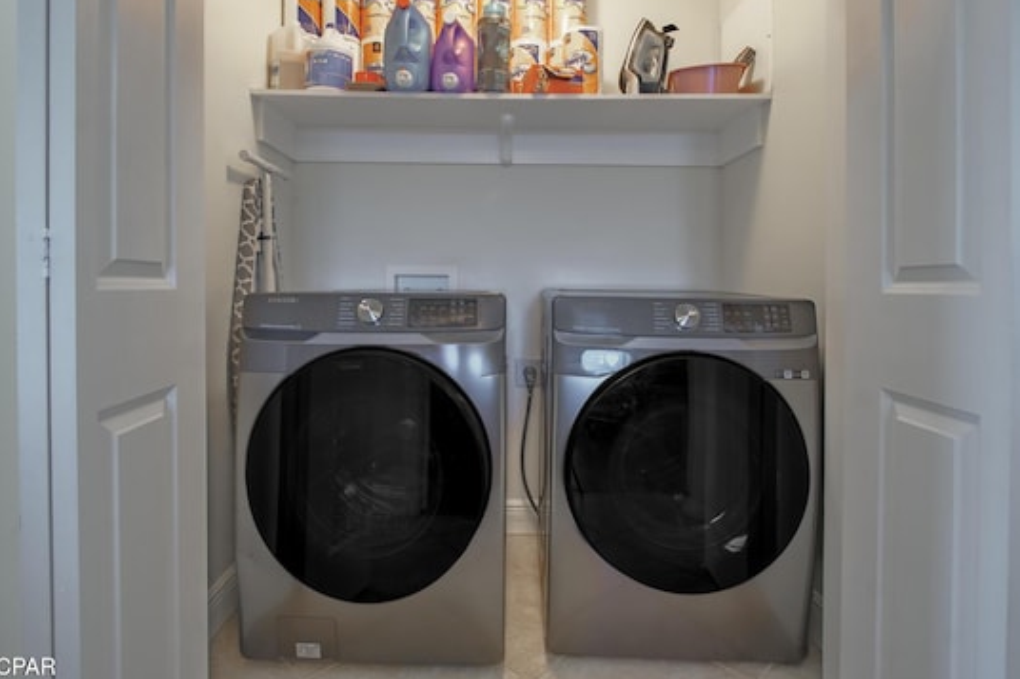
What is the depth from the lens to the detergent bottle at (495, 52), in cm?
159.0
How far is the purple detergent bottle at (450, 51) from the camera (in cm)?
159.5
